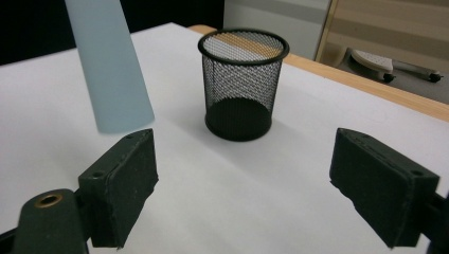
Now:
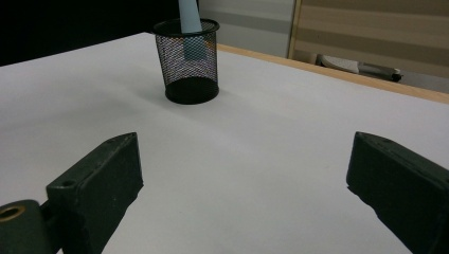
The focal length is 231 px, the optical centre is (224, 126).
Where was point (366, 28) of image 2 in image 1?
[415, 23]
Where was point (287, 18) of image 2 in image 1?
[323, 6]
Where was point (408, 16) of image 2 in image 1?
out of view
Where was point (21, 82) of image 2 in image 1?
[37, 88]
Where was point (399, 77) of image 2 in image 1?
[438, 78]
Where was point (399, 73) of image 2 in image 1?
[438, 74]
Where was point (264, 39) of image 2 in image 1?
[293, 28]
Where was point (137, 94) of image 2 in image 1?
[170, 119]
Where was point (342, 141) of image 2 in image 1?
out of view
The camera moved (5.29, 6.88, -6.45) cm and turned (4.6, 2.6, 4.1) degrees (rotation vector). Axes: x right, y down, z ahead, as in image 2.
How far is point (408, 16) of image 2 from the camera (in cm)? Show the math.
Match in image 1: out of view, so can't triangulate
Depth by eye ≈ 106.9 cm
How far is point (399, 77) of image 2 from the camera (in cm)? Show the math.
Match in image 1: (438, 78)
Lens distortion: small
Corrected for the turn = (438, 78) rotated by (-4.6, -2.6, -4.1) degrees = (413, 85)
Disparity in x = 413 - 399 = 14 px
Pixels from centre = 413 - 224 = 189 px
Depth = (focal length * move right - pixels from centre * move ahead) / disparity = (231 * 5.29 - 189 * (-6.45)) / 14 = (1221.99 - (-1219.05)) / 14 = 2441.04 / 14 = 174.4 cm
